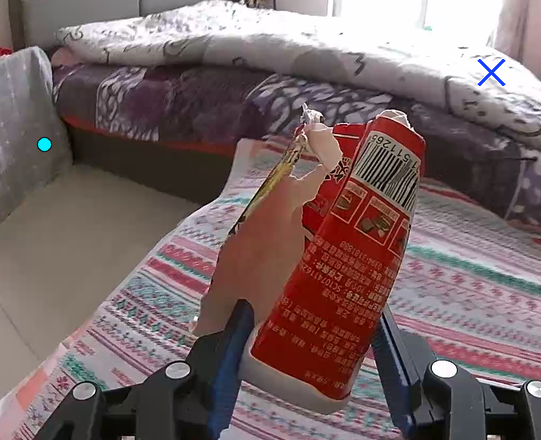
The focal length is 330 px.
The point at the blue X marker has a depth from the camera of 675 mm.
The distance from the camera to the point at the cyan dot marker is 994 mm.
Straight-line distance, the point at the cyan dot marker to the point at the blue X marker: 1489 mm.
